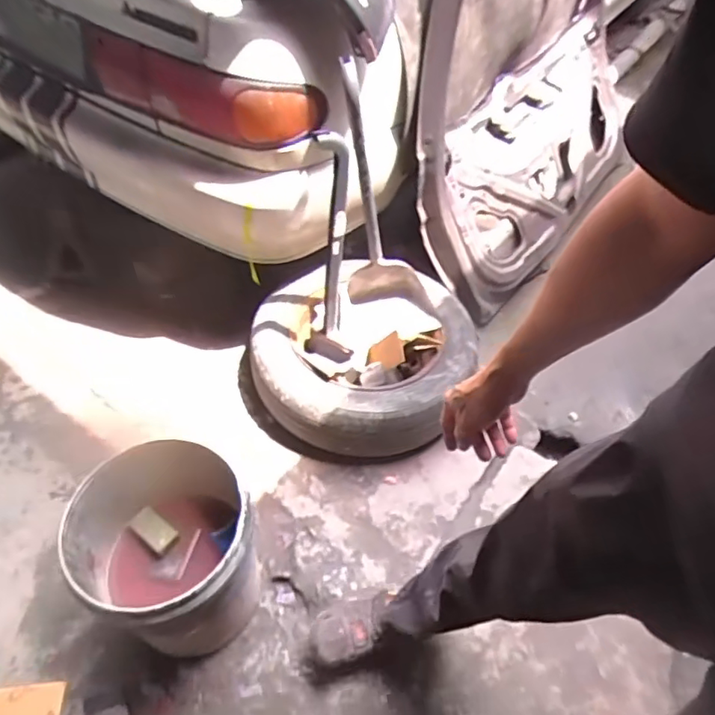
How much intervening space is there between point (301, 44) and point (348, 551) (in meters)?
1.037

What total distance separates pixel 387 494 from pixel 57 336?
106.1cm

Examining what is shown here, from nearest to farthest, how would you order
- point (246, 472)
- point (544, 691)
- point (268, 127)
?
point (544, 691) → point (268, 127) → point (246, 472)

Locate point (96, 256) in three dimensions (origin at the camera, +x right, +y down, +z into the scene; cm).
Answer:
(-78.0, -30.0, 169.4)

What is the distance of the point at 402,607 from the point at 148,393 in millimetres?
876

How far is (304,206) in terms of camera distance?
4.390ft

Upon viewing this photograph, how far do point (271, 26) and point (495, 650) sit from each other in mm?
1314

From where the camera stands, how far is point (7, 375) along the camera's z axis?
5.134 feet

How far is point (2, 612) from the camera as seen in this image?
117.7 cm

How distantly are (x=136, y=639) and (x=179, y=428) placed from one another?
1.753 feet

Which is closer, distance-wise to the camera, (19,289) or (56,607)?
(56,607)

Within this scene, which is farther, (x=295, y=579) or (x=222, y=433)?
(x=222, y=433)

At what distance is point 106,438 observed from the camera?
4.713 feet

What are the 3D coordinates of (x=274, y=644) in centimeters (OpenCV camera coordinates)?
(-16.6, 57.7, 114.3)

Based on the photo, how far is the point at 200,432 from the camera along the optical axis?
146.9cm

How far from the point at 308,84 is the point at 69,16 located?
0.578 m

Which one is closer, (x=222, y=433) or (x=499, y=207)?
(x=222, y=433)

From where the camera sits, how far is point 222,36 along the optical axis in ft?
3.624

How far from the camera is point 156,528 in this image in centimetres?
110.4

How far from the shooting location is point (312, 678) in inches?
43.69

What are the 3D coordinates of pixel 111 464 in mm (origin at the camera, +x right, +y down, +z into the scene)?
(-434, 189, 1002)

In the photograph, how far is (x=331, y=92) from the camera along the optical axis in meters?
1.197

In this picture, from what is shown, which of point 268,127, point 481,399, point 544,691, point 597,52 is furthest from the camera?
point 597,52
